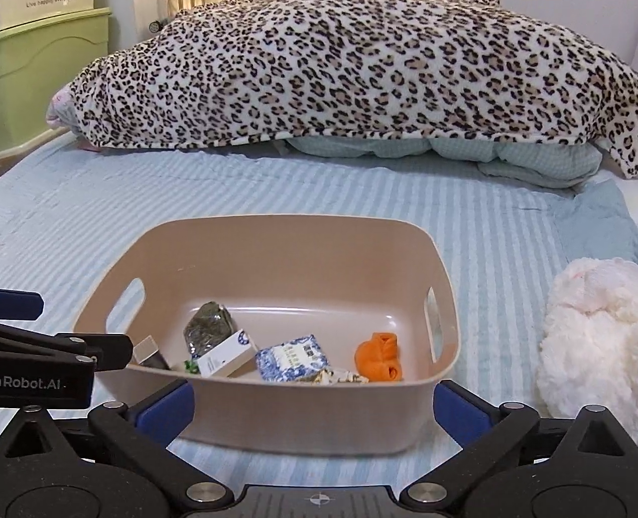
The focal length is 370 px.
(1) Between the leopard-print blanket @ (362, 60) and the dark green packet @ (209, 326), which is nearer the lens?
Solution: The dark green packet.
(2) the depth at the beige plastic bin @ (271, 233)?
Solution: Approx. 378 millimeters.
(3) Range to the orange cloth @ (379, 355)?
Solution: Approx. 337 millimeters.
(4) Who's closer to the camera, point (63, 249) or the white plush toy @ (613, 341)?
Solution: The white plush toy @ (613, 341).
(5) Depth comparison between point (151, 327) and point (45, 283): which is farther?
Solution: Point (45, 283).
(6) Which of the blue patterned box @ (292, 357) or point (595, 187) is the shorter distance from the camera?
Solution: The blue patterned box @ (292, 357).
